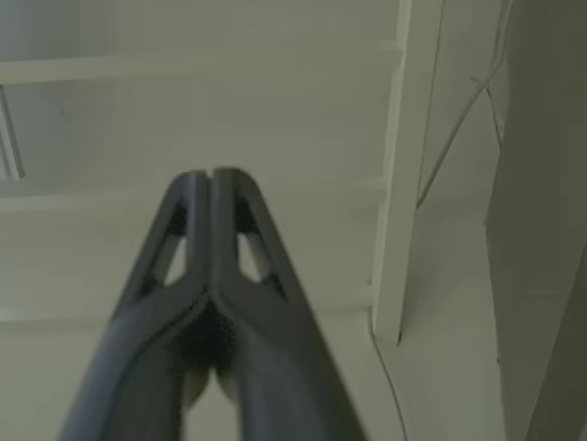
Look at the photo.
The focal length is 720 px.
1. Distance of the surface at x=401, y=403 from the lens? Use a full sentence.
In this image, the depth of the surface at x=401, y=403 is roughly 107.9 cm.
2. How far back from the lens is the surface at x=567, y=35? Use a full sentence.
The camera sees the surface at x=567, y=35 at a depth of 81.4 cm.
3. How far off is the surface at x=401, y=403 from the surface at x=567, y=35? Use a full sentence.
distance from the surface at x=567, y=35 to the surface at x=401, y=403 is roughly 55.4 cm
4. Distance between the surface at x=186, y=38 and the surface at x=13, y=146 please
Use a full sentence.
The segment joining the surface at x=186, y=38 and the surface at x=13, y=146 has a length of 29.6 cm.
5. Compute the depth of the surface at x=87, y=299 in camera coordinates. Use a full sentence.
The surface at x=87, y=299 lies at roughly 104.3 cm from the camera.
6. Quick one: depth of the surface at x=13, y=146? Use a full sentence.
In this image, the depth of the surface at x=13, y=146 is roughly 97.7 cm.
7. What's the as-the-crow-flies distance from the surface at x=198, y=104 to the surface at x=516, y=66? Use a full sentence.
The surface at x=198, y=104 and the surface at x=516, y=66 are 44.2 cm apart.
